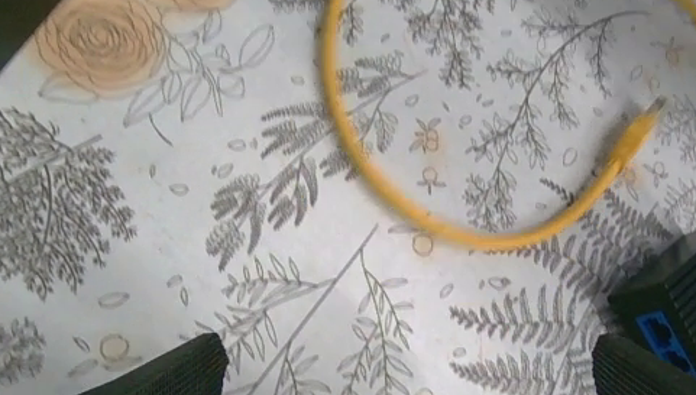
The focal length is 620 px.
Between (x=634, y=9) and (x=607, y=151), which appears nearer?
(x=607, y=151)

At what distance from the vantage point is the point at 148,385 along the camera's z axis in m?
0.109

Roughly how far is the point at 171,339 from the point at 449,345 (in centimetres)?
9.4

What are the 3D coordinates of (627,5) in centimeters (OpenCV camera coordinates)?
(13.8, -9.5, 30.3)

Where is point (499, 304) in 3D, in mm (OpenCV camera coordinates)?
(58, 41, 229)

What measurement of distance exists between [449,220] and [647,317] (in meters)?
0.087

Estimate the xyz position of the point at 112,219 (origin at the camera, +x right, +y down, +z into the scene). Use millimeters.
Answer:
(-71, 7, 198)

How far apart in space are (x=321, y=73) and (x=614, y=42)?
0.149 m

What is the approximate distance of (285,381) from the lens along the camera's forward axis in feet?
0.645

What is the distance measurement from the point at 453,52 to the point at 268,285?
0.125 m

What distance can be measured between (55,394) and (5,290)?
0.107 feet

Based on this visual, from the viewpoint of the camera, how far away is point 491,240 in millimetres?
234

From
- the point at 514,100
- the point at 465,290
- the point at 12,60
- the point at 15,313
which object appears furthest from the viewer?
the point at 514,100

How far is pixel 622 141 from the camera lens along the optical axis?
0.270 metres

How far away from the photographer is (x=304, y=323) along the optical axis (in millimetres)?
205

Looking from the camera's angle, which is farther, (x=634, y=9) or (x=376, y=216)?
(x=634, y=9)

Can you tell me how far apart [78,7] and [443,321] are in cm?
15.9

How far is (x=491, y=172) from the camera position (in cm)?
24.7

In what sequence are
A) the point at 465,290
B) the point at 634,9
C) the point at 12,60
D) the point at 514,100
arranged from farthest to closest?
the point at 634,9 → the point at 514,100 → the point at 465,290 → the point at 12,60

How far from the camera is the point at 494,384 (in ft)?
0.714

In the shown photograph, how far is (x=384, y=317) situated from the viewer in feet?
0.701

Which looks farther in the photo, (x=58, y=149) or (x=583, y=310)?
(x=583, y=310)

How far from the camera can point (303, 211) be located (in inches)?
8.55
